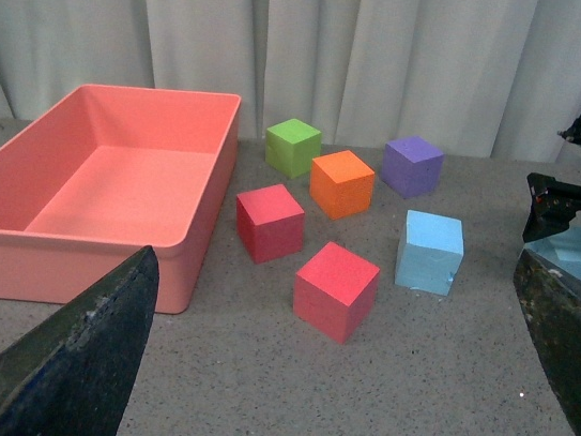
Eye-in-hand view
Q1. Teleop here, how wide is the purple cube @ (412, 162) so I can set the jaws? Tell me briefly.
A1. That'd be about 8 cm.

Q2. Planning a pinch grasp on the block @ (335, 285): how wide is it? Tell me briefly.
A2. Around 8 cm across.

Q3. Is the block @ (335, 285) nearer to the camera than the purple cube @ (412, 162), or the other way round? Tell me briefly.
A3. That would be the block.

